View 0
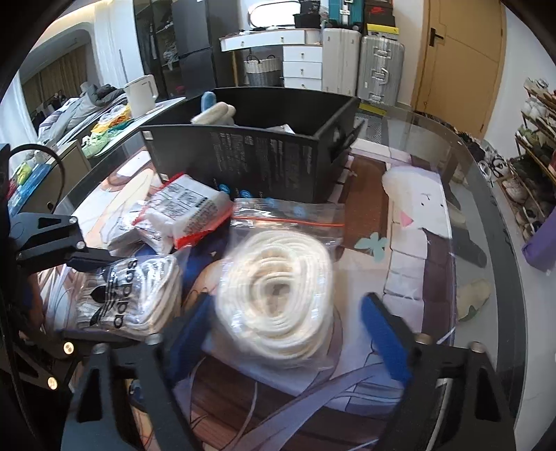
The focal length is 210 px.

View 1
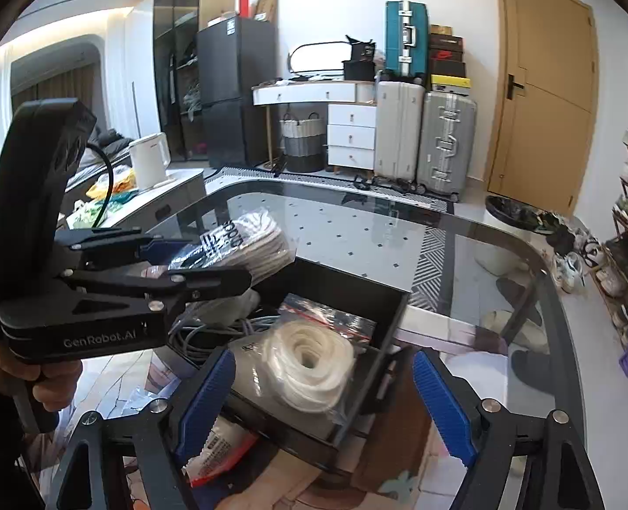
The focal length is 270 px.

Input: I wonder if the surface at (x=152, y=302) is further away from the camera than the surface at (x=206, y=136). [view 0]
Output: no
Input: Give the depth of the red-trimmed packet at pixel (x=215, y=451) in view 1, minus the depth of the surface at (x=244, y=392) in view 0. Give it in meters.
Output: 0.042m
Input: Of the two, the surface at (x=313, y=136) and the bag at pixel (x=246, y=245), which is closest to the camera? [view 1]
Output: the bag at pixel (x=246, y=245)
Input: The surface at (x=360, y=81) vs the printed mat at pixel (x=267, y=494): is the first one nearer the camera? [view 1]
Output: no
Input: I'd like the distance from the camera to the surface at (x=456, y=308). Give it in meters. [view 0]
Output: ~0.129m
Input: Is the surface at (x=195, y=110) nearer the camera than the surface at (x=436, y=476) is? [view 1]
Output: no
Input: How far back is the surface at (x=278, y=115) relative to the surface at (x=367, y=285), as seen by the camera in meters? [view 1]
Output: ~2.224m
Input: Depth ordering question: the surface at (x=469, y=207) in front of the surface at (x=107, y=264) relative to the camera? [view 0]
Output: no
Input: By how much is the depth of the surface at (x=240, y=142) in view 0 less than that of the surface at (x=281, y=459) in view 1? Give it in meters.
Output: 0.029m
